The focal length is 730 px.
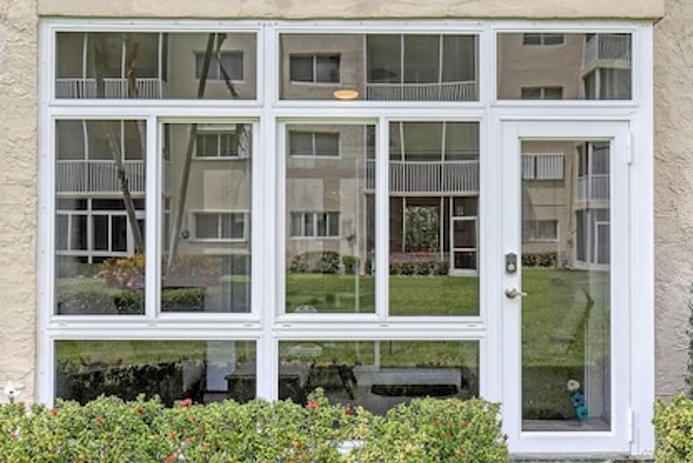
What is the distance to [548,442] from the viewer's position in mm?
5258

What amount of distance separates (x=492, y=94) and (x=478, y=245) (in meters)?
1.11

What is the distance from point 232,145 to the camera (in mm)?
5434

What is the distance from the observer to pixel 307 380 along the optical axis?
540cm

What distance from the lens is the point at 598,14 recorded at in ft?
16.8

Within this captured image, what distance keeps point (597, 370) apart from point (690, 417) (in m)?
1.03

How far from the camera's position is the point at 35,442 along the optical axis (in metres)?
4.59

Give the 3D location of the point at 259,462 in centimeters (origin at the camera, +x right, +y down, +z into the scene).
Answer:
(-52, 139, 448)

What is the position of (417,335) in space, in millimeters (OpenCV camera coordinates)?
(518, 757, 5295)

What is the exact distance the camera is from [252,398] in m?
5.41

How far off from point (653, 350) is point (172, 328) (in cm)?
350

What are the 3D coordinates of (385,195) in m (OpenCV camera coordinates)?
(0.29, -0.26, 5.34)

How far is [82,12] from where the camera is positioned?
538cm

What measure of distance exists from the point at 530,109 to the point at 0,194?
3.86 meters

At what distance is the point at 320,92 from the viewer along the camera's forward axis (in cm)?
536

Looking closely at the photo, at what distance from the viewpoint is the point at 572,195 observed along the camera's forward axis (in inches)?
207

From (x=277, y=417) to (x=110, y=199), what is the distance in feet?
6.85

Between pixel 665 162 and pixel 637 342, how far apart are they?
1450 mm
